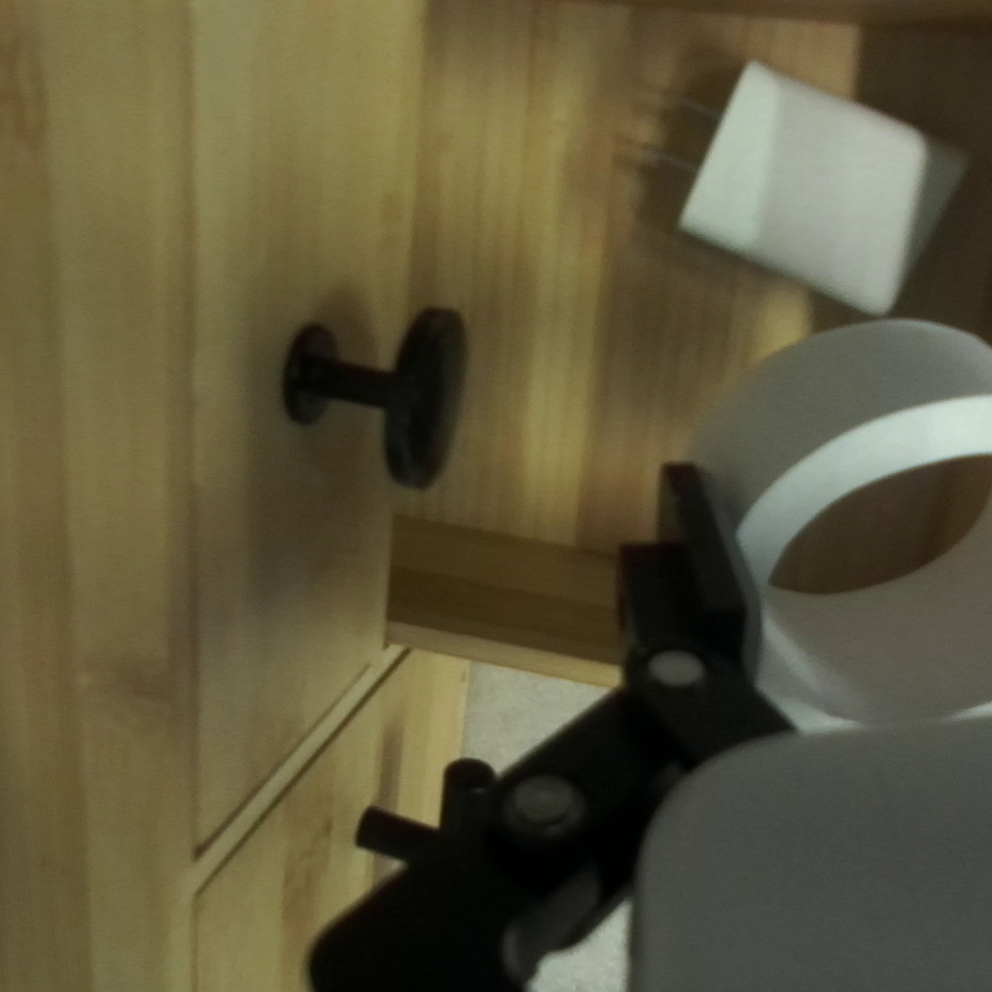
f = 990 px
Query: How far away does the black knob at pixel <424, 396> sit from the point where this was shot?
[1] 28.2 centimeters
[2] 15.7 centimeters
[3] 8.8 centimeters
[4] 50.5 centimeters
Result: 2
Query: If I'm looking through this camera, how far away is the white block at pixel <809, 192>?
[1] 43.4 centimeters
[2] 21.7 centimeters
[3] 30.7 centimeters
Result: 2
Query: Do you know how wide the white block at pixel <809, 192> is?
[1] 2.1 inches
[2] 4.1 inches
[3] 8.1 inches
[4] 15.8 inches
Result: 1
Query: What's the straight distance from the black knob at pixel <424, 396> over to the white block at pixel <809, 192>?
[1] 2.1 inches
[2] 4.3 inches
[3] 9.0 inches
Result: 2
